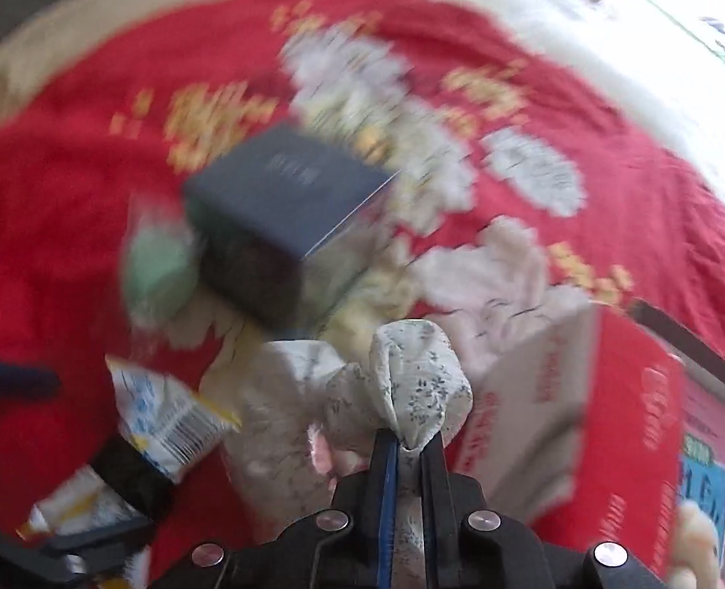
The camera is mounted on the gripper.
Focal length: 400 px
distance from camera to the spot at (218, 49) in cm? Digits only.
32.1
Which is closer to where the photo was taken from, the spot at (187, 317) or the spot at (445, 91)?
spot at (187, 317)
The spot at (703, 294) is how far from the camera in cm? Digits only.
30.3
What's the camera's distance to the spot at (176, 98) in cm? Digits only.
27.5
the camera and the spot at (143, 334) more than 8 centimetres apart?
yes
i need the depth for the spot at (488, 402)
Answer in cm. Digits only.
17.4
